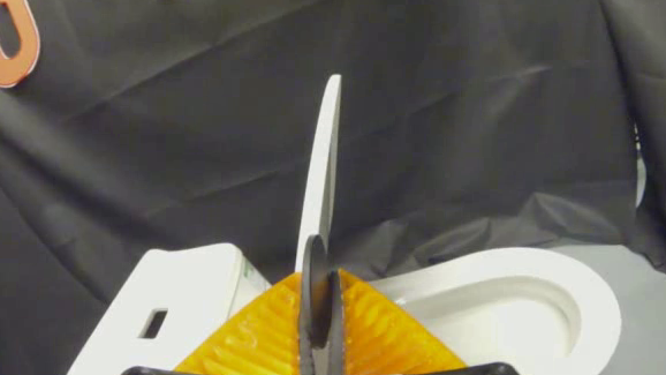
Prompt: Estimate the true distance between the spot @ (158, 321) and pixel (530, 75). (Unit: cm) Leave out the unit.
Response: 101.0

Prompt: pixel (270, 268) vs pixel (445, 25), which is further away
Response: pixel (270, 268)

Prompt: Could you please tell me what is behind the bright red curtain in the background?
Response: The fabric in the background is actually black or dark grey, not bright red, and what is behind it can't be seen.

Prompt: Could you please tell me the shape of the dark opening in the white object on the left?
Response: A slanted, rounded rectangle

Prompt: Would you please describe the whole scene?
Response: A gripper with ribbed orange fingers is holding a thin upright item with a pale blade-like upper part and a dark lower part. Behind it are a white object with a slot on the left and a white basin-like object with a rounded end on the right. Dark, wrinkled fabric hangs across the background, and part of an orange-brown looped object shows at the upper left.

Prompt: How far into the scene is the spot @ (158, 321), counting from the camera? (Unit: cm) Leave out the unit.
Response: 41.7

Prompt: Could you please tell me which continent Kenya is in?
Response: Africa

